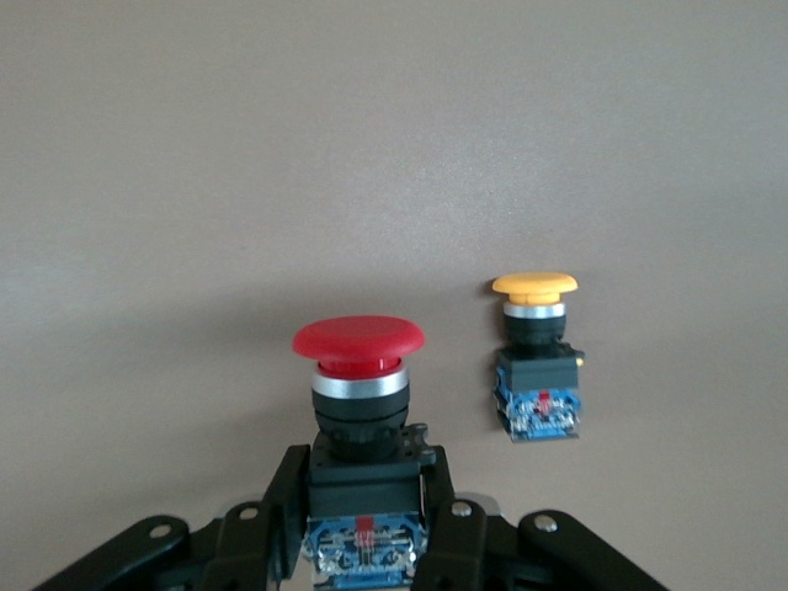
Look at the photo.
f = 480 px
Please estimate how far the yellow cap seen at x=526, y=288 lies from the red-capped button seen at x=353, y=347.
114mm

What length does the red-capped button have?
36mm

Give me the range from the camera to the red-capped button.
130mm

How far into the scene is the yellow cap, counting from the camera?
218mm

